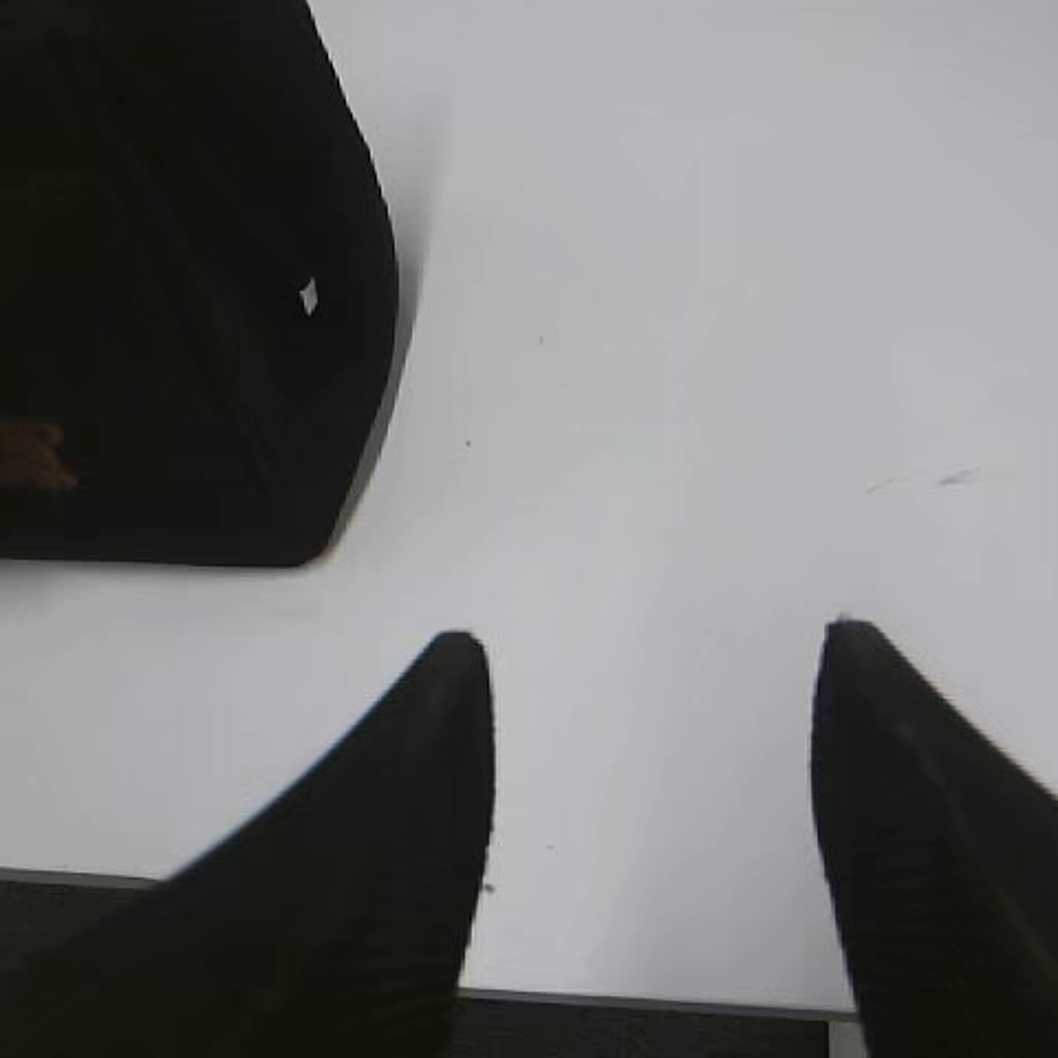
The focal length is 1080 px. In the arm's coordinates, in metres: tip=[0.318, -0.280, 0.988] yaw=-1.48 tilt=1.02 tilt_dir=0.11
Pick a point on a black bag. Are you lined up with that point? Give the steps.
Black bag: pixel (170, 287)
Going straight down, the gripper lands at: (664, 1016)
Error right in the picture: about -0.131 m
Error up in the picture: about 0.168 m
Picture right, in the arm's axes = (cos(yaw), sin(yaw)) = (cos(-1.48), sin(-1.48)) = (0.091, -0.996)
Picture up, in the arm's axes = (-sin(yaw), cos(yaw)) = (0.996, 0.091)
Move = error right * picture right + error up * picture up = -0.131 * (0.091, -0.996) + 0.168 * (0.996, 0.091) = (0.155, 0.146) m
Goal = tip + move = (0.318, -0.280) + (0.155, 0.146) = (0.473, -0.134) m
Distance to move = sqrt(0.155^2 + 0.146^2) = 0.213 m
Lined up (within 0.02 m)? 0.213 >= 0.02, so no
